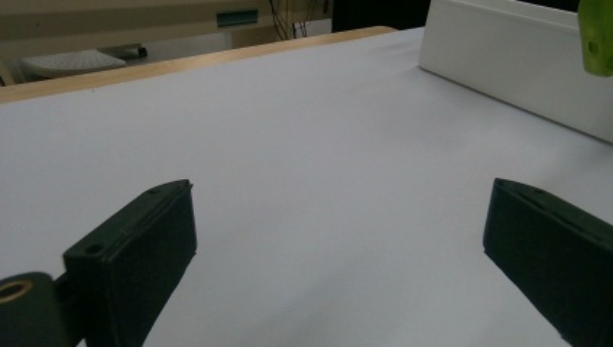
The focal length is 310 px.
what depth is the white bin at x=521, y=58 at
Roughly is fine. ~348 millimetres
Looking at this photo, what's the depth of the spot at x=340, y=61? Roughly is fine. ~452 millimetres
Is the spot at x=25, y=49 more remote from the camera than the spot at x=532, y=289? Yes
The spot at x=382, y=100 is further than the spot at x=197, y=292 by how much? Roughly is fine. ~197 millimetres
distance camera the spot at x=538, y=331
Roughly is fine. ~164 millimetres
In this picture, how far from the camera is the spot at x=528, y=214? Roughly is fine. ~77 millimetres
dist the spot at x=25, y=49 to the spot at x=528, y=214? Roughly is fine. ~1495 millimetres
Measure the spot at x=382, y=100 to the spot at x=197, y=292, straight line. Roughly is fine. ~286 millimetres
